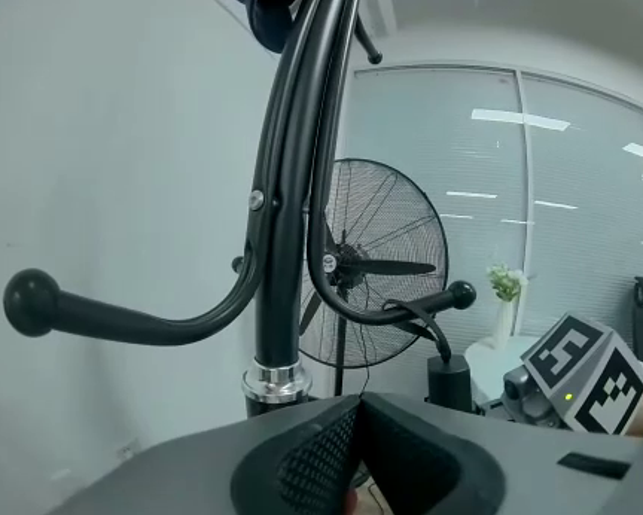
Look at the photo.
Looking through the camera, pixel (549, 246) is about 83.4 centimeters away.
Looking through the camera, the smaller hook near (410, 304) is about 14.8 centimeters away.
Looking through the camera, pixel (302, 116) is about 14.4 centimeters away.
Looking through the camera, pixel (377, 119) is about 132.5 centimeters away.
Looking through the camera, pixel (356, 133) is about 138.3 centimeters away.
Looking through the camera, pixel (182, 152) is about 79.9 centimeters away.
